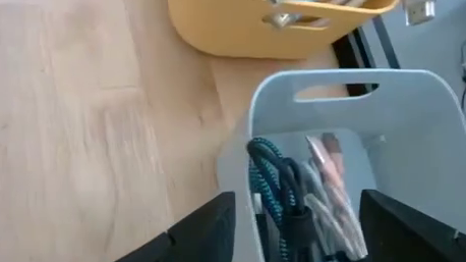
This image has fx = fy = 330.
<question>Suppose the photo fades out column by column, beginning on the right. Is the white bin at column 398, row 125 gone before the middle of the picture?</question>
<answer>yes</answer>
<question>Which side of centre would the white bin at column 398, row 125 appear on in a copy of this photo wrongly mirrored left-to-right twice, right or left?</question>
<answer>right</answer>
